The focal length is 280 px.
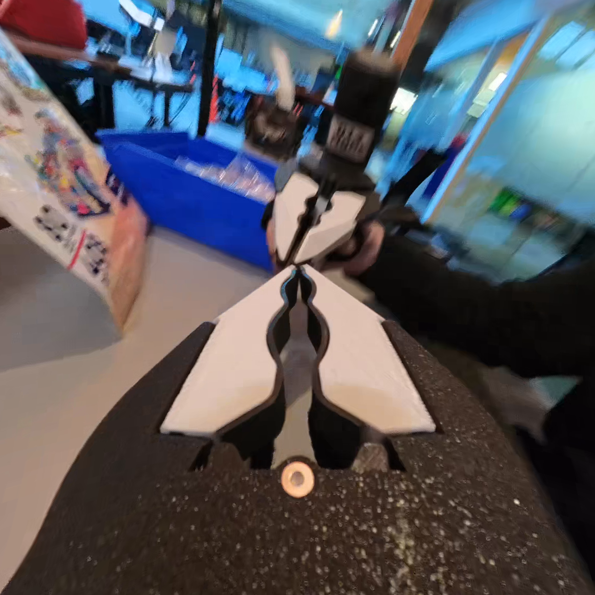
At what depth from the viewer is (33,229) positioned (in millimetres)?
187

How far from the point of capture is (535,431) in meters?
0.81

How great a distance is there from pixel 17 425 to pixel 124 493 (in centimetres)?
20.8

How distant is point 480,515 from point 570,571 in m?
0.01

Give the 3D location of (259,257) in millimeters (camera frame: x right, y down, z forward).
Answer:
(-55, -58, 419)

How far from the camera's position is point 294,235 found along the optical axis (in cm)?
18.2

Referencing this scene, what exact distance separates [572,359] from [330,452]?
0.967ft

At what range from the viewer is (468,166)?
3766 mm

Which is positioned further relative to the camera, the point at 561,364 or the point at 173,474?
the point at 561,364

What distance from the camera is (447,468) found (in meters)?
0.06

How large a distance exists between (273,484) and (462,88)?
18.818 ft

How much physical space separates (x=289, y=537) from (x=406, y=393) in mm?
41

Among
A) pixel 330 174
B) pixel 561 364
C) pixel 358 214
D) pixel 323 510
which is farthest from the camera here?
pixel 561 364

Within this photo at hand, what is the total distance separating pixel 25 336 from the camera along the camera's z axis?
23.7 cm

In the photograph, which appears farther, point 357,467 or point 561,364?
point 561,364

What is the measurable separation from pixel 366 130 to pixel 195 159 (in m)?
0.42

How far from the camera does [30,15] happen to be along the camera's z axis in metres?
1.65

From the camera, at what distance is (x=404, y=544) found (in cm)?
4.3

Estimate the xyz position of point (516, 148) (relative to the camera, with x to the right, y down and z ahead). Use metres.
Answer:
(2.591, -1.748, 3.281)

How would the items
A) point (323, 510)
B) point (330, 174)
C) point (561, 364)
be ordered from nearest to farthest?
point (323, 510) → point (330, 174) → point (561, 364)

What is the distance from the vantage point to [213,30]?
114.7 centimetres

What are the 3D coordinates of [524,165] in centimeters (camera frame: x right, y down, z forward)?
(258.2, -149.5, 315.5)

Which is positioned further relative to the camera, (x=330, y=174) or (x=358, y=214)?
(x=330, y=174)
